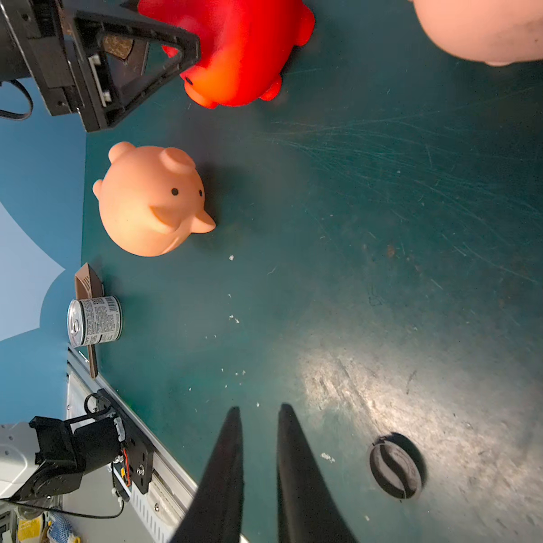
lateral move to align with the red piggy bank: Left by 0.4 centimeters.
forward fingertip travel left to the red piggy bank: 21.1 centimeters.
